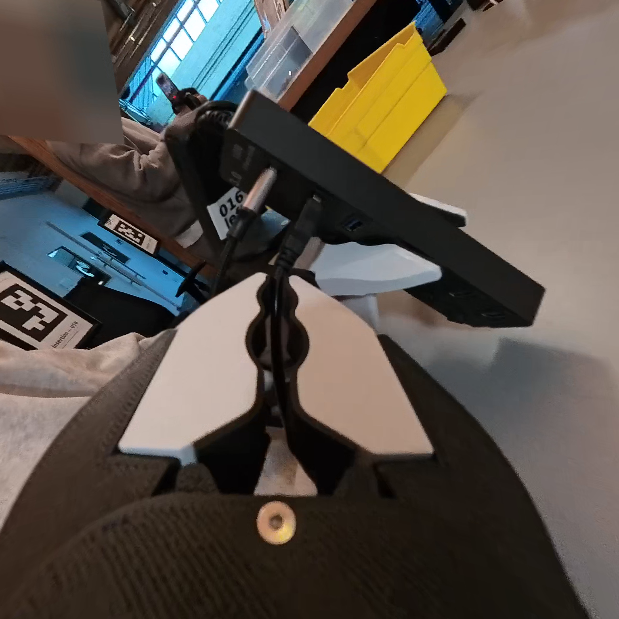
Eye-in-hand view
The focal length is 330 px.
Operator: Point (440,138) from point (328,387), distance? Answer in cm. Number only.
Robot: 44.2
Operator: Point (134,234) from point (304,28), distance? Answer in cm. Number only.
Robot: 128.5
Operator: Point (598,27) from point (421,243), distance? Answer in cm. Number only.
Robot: 35.8
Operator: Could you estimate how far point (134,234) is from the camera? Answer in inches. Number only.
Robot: 63.4
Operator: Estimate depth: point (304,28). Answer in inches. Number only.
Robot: 29.2
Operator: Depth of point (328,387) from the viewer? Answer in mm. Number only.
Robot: 81
